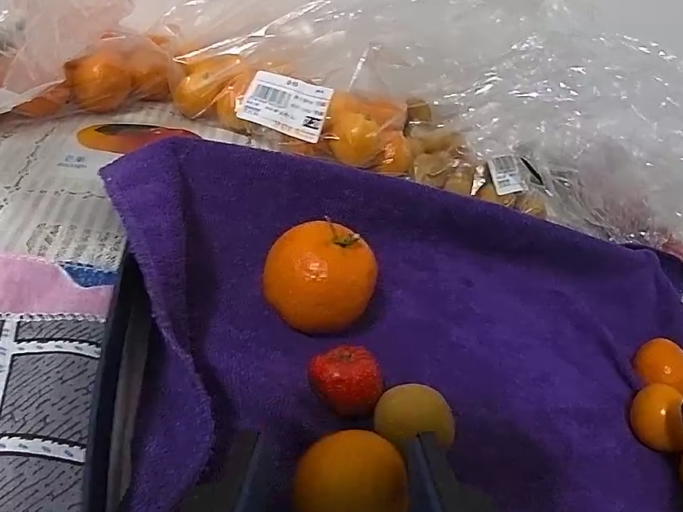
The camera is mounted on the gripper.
Query: If the image were rotated by two quarter turns, would the purple towel @ (506, 310) sit on the left or right?
Result: left
Query: Which side edge of the frame is the purple towel @ (506, 310) closest to: right or left?
Result: right
